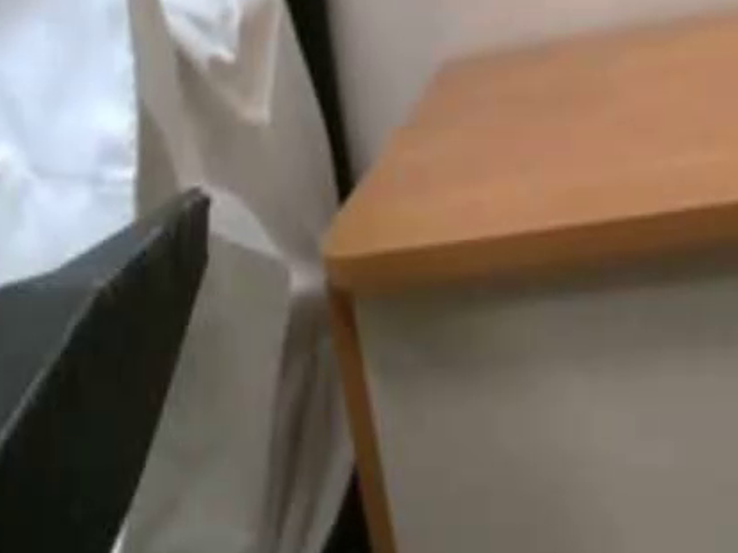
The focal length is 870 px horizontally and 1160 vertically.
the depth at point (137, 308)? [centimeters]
I'd say 10.6 cm.

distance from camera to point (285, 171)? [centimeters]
I'd estimate 54.3 cm.

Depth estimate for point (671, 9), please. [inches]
That's 24.9 in.

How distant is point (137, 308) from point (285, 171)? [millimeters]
It comes to 441 mm.

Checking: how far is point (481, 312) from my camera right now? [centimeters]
It's roughly 39.3 cm from the lens.

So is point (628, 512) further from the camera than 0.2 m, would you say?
yes

